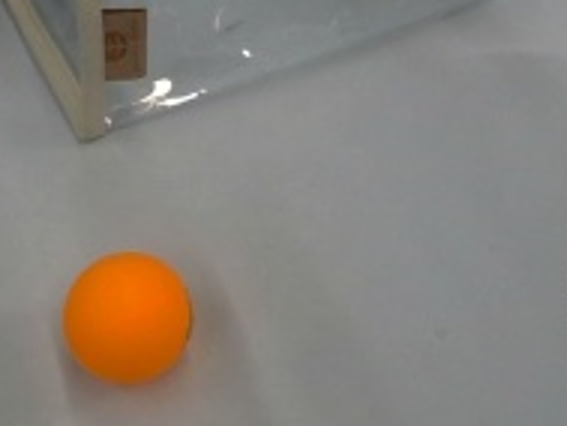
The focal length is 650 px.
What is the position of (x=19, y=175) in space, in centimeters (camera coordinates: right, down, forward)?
(-10.8, -1.5, 25.7)

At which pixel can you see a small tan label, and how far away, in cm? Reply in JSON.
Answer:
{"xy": [124, 46], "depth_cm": 24.6}

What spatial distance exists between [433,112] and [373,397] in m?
0.13

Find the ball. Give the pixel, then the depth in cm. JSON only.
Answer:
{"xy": [124, 313], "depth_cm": 18.7}

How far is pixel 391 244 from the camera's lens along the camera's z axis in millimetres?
249

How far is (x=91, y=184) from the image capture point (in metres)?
0.26

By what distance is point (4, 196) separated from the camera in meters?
0.25

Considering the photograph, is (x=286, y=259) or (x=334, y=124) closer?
(x=286, y=259)

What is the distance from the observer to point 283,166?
10.52 inches

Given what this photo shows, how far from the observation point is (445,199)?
0.26m

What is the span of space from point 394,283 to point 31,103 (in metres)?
0.17

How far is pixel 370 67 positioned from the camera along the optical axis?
0.30 m

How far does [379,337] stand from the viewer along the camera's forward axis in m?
0.23

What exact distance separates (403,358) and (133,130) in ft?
0.47

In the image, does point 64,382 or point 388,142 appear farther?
point 388,142

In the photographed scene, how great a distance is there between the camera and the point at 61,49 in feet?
0.98

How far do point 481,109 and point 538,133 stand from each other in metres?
0.03

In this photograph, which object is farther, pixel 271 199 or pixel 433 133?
pixel 433 133

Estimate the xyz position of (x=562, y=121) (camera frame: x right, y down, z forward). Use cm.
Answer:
(11.8, -4.0, 29.0)
